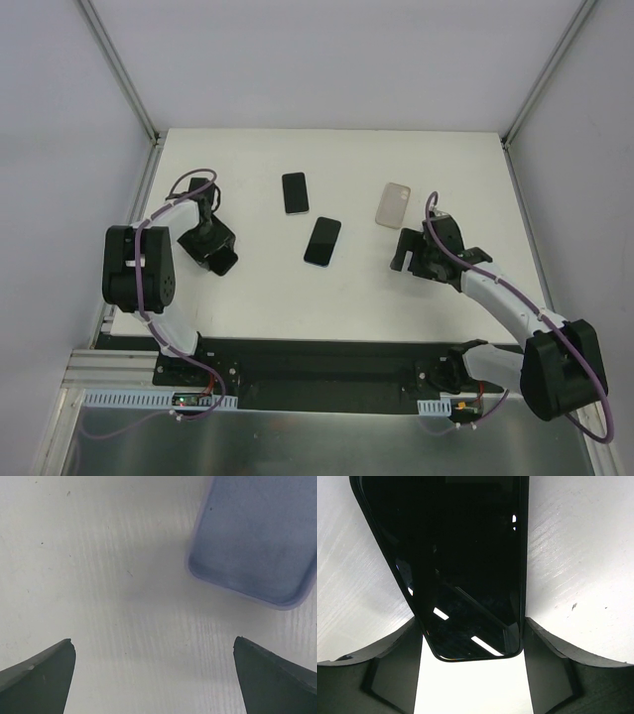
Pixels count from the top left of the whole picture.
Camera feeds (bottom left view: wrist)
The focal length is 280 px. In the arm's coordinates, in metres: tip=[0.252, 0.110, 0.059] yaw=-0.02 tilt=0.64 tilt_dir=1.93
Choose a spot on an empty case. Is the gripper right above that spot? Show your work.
Empty case: at (276, 516)
Going straight down, the gripper lands at: (173, 617)
Gap right in the picture ≈ 0.060 m
Gap up in the picture ≈ 0.066 m
Picture right, in the arm's axes = (cos(yaw), sin(yaw)) = (cos(-0.02), sin(-0.02)) = (1.000, -0.020)
Picture up, in the arm's axes = (-sin(yaw), cos(yaw)) = (0.020, 1.000)
Move = gap right · picture right + gap up · picture up = 0.060 · (1.000, -0.020) + 0.066 · (0.020, 1.000) = (0.061, 0.065) m
Target = tip + move = (0.252, 0.110) + (0.061, 0.065) = (0.313, 0.175) m
Length of the move = √(0.061² + 0.065²) = 0.089 m
Lined up (within 0.02 m)? 0.089 ≥ 0.02, so no
